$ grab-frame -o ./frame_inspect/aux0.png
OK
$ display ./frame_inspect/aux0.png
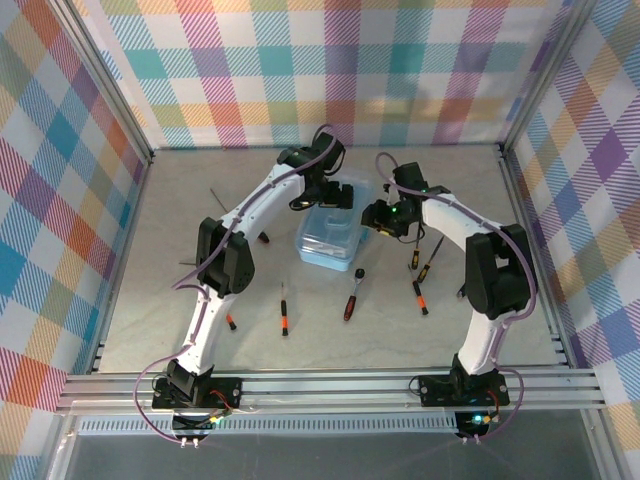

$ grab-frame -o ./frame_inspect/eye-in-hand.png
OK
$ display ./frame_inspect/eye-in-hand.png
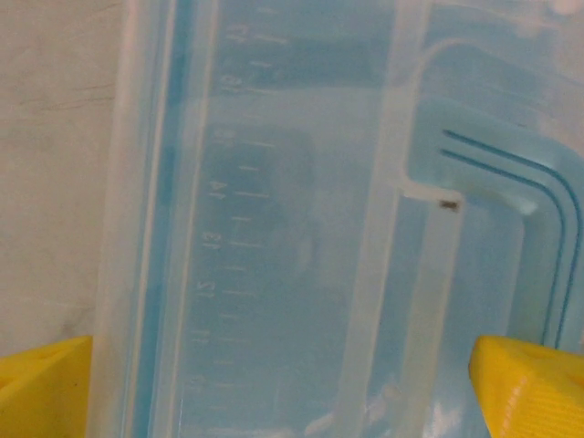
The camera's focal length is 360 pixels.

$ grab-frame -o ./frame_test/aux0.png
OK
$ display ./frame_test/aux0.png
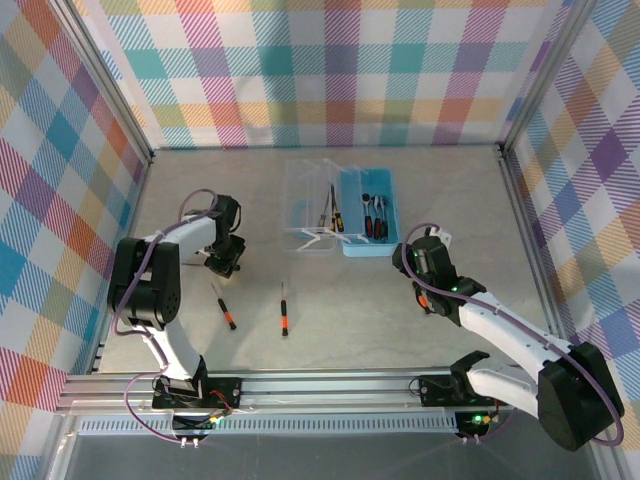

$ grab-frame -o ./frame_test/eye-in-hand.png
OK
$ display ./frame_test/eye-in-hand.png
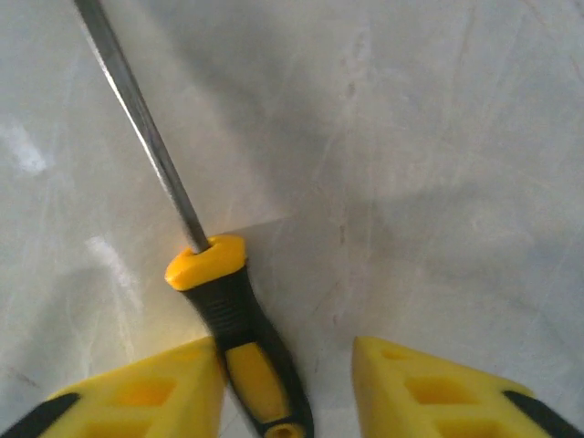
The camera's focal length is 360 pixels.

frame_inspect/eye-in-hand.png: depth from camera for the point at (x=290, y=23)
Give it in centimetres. 18.2 cm
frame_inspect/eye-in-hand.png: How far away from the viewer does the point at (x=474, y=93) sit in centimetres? 19.2 cm
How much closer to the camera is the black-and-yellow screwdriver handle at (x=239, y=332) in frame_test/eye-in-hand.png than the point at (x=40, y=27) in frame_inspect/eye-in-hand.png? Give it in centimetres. 9.5 cm
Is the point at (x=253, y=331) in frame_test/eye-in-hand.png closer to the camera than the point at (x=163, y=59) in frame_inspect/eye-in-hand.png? yes
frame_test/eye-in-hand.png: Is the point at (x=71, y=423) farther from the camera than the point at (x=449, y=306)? no
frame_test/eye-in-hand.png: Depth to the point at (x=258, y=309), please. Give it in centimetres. 8.1 cm
